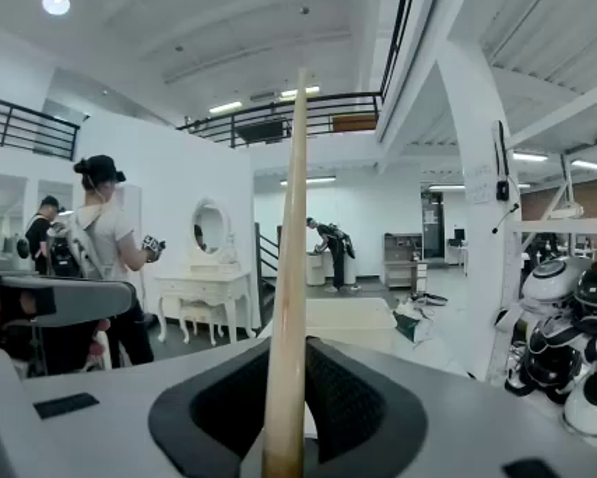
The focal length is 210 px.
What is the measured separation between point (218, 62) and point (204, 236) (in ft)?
17.811

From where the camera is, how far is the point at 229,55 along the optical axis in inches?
170.98

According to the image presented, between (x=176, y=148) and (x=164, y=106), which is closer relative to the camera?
(x=176, y=148)

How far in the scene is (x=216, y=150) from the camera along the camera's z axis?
89.15 inches

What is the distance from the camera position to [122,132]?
2504 mm

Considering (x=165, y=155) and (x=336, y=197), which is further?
(x=336, y=197)

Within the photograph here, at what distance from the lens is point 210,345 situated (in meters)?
2.039

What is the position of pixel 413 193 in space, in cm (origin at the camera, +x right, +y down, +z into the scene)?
(263.2, -103.2, 444.7)

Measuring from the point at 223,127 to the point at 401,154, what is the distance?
3706 millimetres

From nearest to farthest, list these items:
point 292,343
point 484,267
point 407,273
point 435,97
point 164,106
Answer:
1. point 292,343
2. point 484,267
3. point 435,97
4. point 407,273
5. point 164,106

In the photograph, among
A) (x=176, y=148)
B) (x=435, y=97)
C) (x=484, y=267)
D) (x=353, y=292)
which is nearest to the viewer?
(x=484, y=267)

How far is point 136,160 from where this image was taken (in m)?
2.442

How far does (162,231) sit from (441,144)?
463.3 centimetres

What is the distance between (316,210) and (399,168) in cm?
215.9

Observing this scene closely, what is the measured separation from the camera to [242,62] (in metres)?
4.684

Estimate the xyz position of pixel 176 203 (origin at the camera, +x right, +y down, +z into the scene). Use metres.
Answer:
(-1.493, -0.433, 2.358)

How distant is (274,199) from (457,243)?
5549 millimetres

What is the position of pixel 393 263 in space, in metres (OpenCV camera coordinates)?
(2.106, 0.549, 4.450)

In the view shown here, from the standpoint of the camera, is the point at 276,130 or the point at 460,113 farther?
the point at 276,130

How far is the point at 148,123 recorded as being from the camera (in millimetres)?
2418

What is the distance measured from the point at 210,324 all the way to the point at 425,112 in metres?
3.216

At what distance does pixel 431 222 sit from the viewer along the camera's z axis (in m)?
6.003

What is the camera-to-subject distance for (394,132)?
8.080ft
